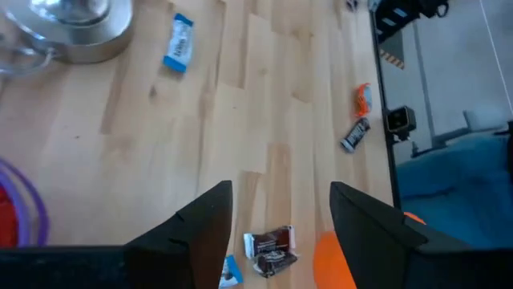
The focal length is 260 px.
1. Is the gripper going to be short of the light-blue bar @ (179, 53) even after moving 130 millimeters in the direction it points?
Options: Yes | No
Yes
2. teleop check: sideways distance from claw to the light-blue bar @ (179, 53)?
Options: 119 millimeters to the right | 119 millimeters to the left
119 millimeters to the left
3. how much further does the gripper need to advance to be level with the dark bar @ (270, 245)
Options: 69 millimeters | 111 millimeters | 292 millimeters | 180 millimeters
180 millimeters
